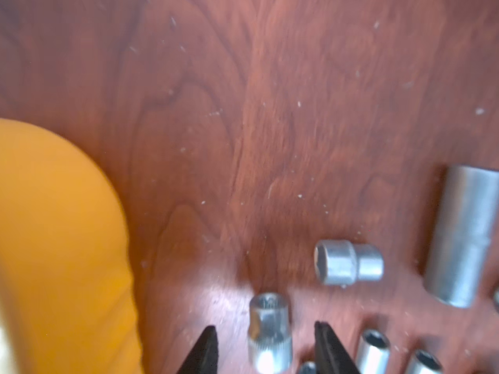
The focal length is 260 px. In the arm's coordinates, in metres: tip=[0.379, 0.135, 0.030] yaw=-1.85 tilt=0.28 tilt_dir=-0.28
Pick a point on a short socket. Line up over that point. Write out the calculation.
Short socket: at (269, 339)
Spot straight below the gripper: (273, 333)
Error right in the image ≈ -0.001 m
Error up in the image ≈ -0.002 m
Image right, in the arm's axes = (cos(yaw), sin(yaw)) = (cos(-1.85), sin(-1.85)) = (-0.276, -0.961)
Image up, in the arm's axes = (-sin(yaw), cos(yaw)) = (0.961, -0.276)
Move = error right × image right + error up × image up = -0.001 × (-0.276, -0.961) + (-0.002) × (0.961, -0.276) = (-0.002, 0.002) m
New position = tip + move = (0.379, 0.135) + (-0.002, 0.002) = (0.377, 0.137) m
Length of the move = √((-0.002)² + 0.002²) = 0.003 m
Already lined up (within 0.02 m)? 0.003 < 0.02, so yes
